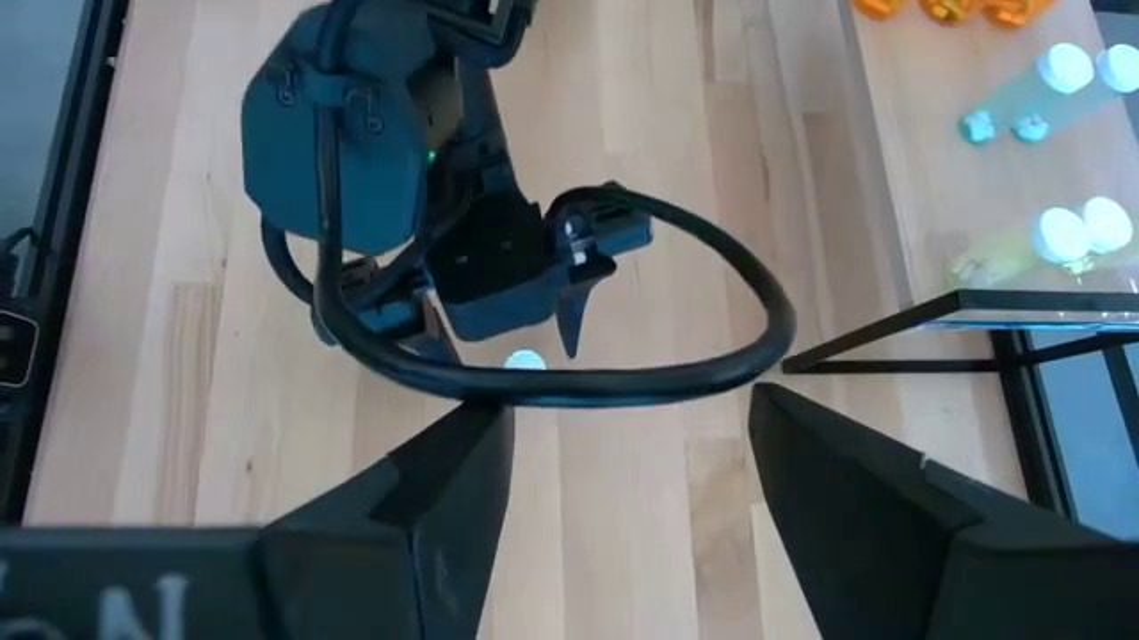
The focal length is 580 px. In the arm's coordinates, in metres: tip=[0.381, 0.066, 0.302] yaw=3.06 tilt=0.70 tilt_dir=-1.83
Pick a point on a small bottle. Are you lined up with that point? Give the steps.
Small bottle: pixel (1029, 96)
Where the gripper would land if lowered straight down: (624, 415)
Offset right in the picture ≈ 0.277 m
Offset up in the picture ≈ 0.212 m
Picture right, in the arm's axes = (cos(yaw), sin(yaw)) = (cos(3.06), sin(3.06)) = (-0.997, 0.082)
Picture up, in the arm's axes = (-sin(yaw), cos(yaw)) = (-0.082, -0.997)
Move = offset right × picture right + offset up × picture up = 0.277 × (-0.997, 0.082) + 0.212 × (-0.082, -0.997) = (-0.294, -0.189) m
Target = tip + move = (0.381, 0.066) + (-0.294, -0.189) = (0.087, -0.123) m
Length of the move = √((-0.294)² + (-0.189)²) = 0.350 m
Lined up (within 0.02 m)? 0.350 ≥ 0.02, so no
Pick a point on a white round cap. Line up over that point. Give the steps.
White round cap: pixel (1065, 68)
Where the gripper would land if lowered straight down: (624, 415)
Offset right in the picture ≈ 0.275 m
Offset up in the picture ≈ 0.212 m
Picture right, in the arm's axes = (cos(yaw), sin(yaw)) = (cos(3.06), sin(3.06)) = (-0.997, 0.082)
Picture up, in the arm's axes = (-sin(yaw), cos(yaw)) = (-0.082, -0.997)
Move = offset right × picture right + offset up × picture up = 0.275 × (-0.997, 0.082) + 0.212 × (-0.082, -0.997) = (-0.292, -0.189) m
Target = tip + move = (0.381, 0.066) + (-0.292, -0.189) = (0.089, -0.123) m
Length of the move = √((-0.292)² + (-0.189)²) = 0.348 m
Lined up already (within 0.02 m)? 0.348 ≥ 0.02, so no
